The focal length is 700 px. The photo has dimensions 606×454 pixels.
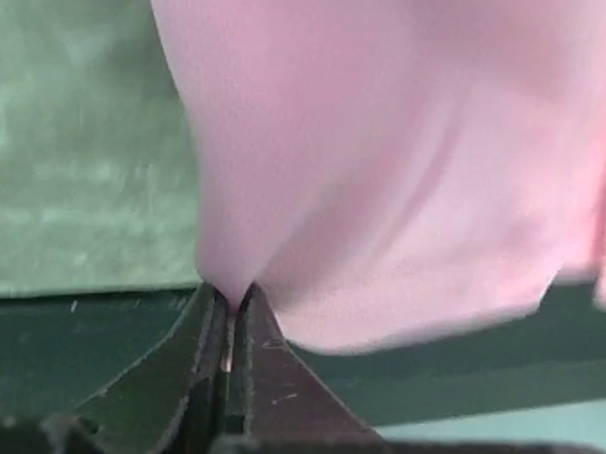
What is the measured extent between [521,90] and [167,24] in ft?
0.27

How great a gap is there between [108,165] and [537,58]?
0.11 m

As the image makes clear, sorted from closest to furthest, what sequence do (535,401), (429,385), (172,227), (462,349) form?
(172,227), (462,349), (429,385), (535,401)

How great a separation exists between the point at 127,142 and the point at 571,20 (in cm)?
10.7

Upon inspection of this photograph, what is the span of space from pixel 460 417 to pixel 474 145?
0.732 ft

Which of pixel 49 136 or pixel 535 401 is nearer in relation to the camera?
pixel 49 136

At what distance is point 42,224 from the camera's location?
0.19 metres

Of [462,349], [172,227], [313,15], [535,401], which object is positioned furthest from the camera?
[535,401]

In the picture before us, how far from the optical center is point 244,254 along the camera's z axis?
14.9cm

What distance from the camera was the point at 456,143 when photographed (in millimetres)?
164

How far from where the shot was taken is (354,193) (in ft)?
0.52

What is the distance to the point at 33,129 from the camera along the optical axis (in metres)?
0.16

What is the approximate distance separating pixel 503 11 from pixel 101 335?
161mm

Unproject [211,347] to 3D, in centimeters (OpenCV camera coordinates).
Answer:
(-1.4, 1.8, 10.5)

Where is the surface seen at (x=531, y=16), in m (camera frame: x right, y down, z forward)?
(0.050, -0.046, 0.154)

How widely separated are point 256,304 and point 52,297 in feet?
0.37

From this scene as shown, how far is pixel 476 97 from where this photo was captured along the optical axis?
16.1 centimetres

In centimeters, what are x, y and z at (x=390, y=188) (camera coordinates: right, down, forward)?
(2.0, -0.9, 16.1)

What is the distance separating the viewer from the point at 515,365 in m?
0.32

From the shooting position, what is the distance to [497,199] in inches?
6.95

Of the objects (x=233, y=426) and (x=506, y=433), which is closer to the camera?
(x=233, y=426)

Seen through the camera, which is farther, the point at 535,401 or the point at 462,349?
the point at 535,401

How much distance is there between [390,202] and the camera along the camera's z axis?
0.533 ft
